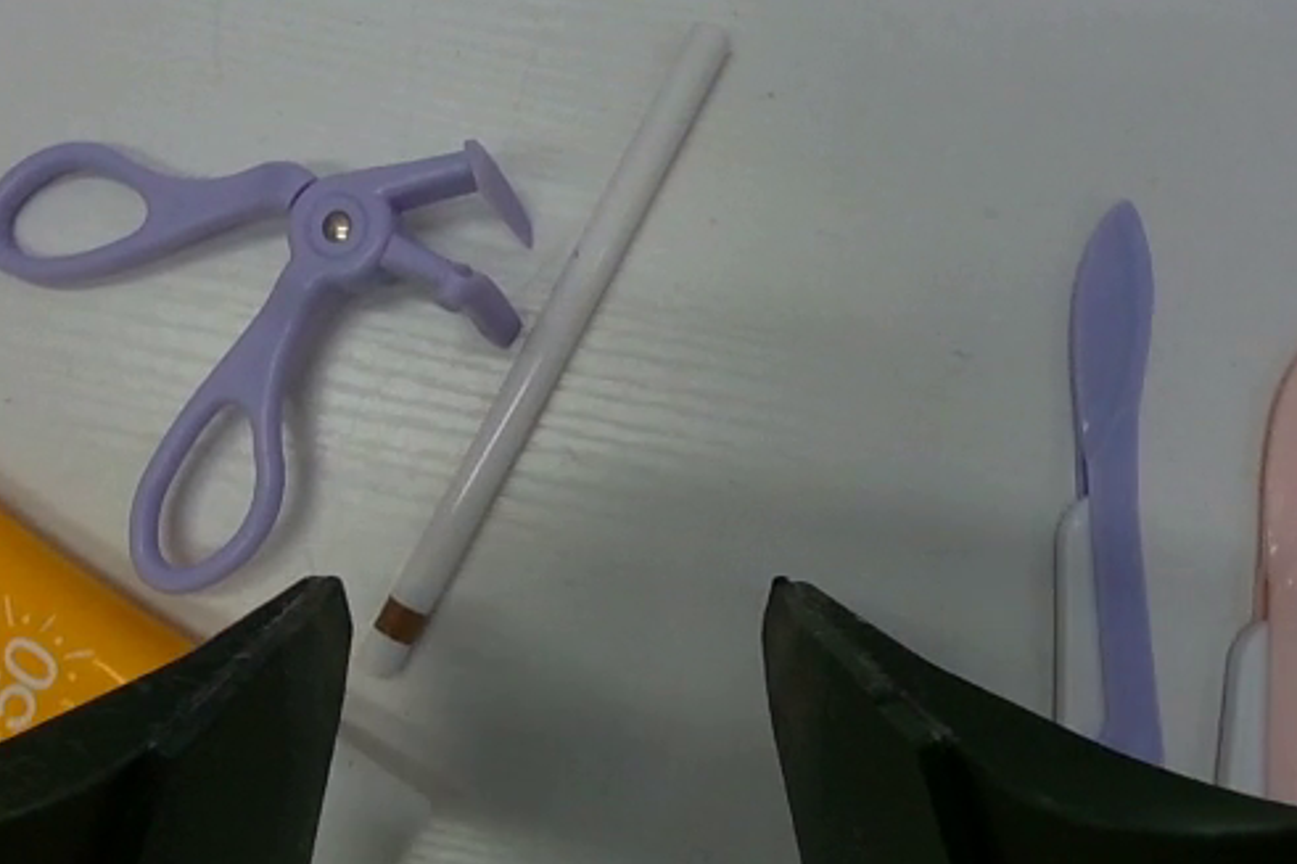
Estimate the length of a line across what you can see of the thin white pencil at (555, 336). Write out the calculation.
True span ≈ 12.7 cm
Endpoints: (376, 673), (719, 29)
Span in pixels = sqrt((719 - 376)^2 + (673 - 29)^2) = 730 px
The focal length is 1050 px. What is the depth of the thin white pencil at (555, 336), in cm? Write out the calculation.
Depth = focal length * true span / span in pixels = 1050 * 12.7 / 730 = 18.3 cm
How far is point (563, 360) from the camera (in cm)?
18.2
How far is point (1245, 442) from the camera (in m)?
0.176
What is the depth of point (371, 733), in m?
0.182
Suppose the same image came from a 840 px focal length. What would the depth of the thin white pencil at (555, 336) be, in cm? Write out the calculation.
Depth = focal length * true span / span in pixels = 840 * 12.7 / 730 = 14.6 cm
